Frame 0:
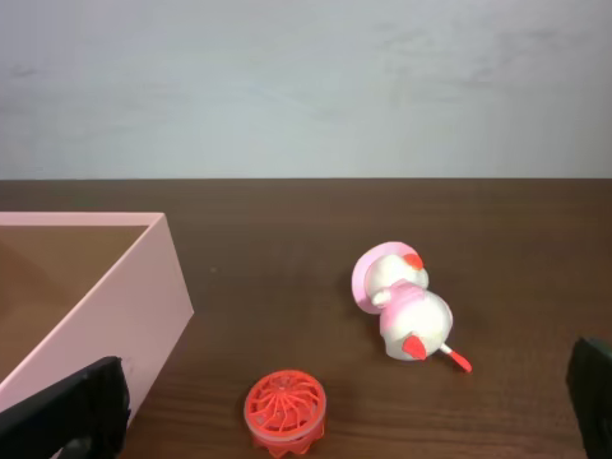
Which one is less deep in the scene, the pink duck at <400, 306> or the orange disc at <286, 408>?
The orange disc.

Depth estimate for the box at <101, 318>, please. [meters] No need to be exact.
0.26 metres.

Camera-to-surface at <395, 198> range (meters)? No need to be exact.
0.55 metres.

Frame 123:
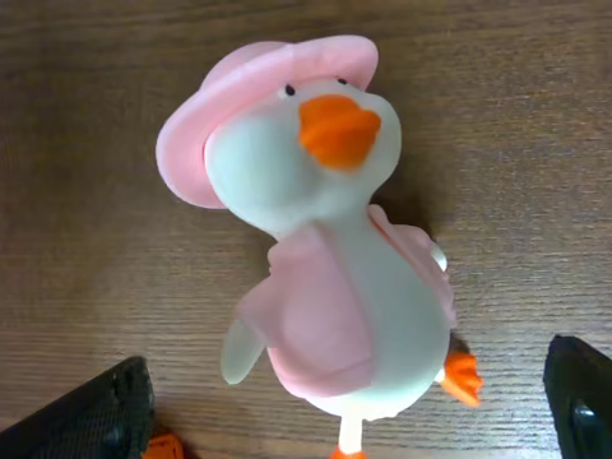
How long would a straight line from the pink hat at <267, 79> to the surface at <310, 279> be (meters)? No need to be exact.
0.05 metres.

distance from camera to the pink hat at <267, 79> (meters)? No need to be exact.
0.10 metres.

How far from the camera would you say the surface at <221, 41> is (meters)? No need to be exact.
0.15 metres.

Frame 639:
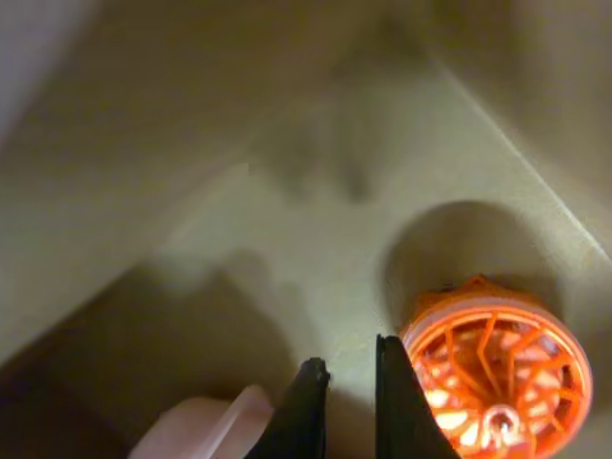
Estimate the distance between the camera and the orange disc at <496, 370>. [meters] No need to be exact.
0.12 metres.

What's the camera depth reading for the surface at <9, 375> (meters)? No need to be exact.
0.17 metres.

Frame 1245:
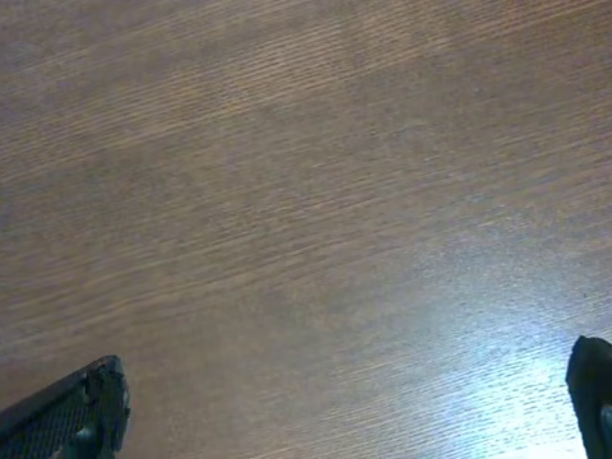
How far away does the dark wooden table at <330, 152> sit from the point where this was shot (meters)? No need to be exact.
0.24 metres.

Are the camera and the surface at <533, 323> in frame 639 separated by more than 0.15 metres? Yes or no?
No.

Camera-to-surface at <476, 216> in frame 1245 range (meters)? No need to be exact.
0.24 metres.

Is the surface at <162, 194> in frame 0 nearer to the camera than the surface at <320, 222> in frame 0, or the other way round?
The surface at <320, 222> in frame 0.

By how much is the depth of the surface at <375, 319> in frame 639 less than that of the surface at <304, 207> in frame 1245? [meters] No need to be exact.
0.11 metres.

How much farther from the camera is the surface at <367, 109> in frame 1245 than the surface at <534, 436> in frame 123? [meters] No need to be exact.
0.10 metres.

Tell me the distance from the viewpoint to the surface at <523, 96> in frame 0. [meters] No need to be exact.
0.53 metres.

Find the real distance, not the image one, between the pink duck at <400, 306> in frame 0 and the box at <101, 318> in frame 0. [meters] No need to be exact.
0.20 metres.

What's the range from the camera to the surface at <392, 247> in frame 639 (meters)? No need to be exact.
0.13 metres.

